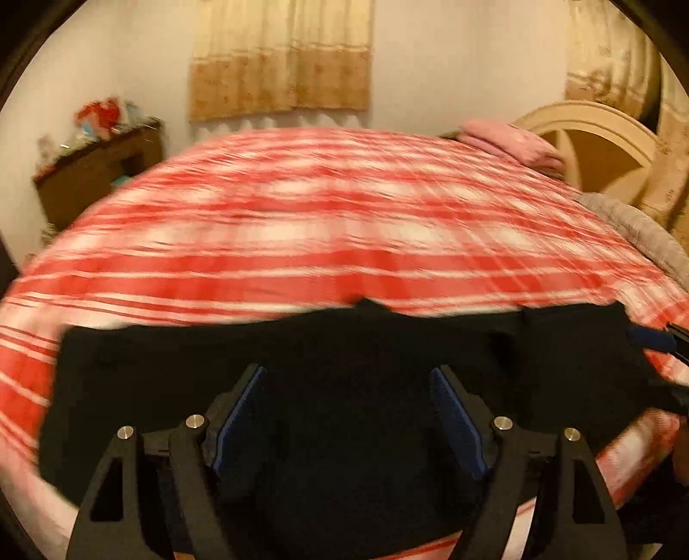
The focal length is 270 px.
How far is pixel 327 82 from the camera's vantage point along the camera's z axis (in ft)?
5.29

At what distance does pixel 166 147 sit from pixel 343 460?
2.79 meters

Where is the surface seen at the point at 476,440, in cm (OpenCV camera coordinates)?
(3.8, 4.2, 6.3)

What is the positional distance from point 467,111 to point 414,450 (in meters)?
2.68

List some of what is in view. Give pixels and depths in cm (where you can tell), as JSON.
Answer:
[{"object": "black pants", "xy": [344, 366], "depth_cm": 15.6}, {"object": "red plaid bed", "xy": [323, 224], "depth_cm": 31.2}, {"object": "pink folded blanket", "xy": [512, 142], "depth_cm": 96.4}, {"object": "cream headboard", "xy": [603, 142]}]

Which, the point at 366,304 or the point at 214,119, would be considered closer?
the point at 366,304

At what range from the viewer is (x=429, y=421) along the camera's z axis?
5.15 inches

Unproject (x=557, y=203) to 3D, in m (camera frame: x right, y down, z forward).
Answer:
(0.625, -0.274, 0.565)

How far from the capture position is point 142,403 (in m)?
0.12

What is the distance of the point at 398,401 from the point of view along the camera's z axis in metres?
0.14

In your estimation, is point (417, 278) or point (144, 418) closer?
point (144, 418)

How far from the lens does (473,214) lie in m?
0.39

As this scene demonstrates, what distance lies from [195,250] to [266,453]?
23.4 cm

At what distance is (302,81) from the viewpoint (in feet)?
5.17

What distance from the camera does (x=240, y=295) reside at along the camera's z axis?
8.37 inches

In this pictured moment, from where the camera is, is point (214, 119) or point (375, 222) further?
point (214, 119)

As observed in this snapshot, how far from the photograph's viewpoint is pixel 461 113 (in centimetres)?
182.5

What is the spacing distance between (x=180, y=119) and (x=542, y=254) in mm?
2687
